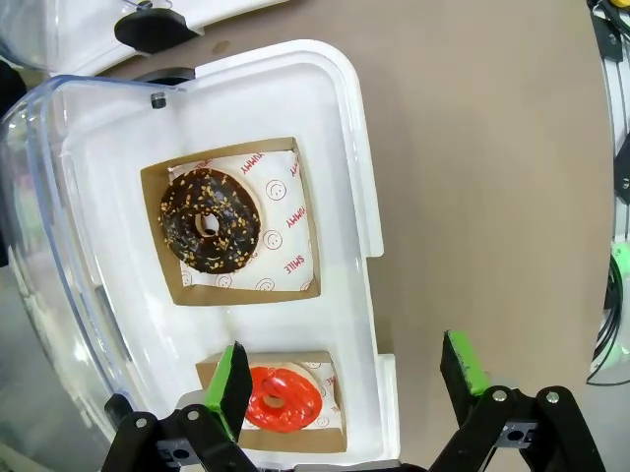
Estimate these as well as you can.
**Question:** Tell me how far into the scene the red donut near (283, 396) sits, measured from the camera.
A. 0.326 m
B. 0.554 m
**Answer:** A.

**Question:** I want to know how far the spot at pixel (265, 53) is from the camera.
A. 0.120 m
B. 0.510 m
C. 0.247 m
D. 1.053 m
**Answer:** C.

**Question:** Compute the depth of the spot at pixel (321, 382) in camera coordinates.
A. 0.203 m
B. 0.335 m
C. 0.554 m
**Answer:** B.

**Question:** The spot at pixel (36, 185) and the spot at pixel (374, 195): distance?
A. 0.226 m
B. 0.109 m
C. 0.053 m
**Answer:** A.

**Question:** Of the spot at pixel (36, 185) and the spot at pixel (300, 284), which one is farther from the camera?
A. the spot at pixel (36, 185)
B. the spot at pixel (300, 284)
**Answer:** B.

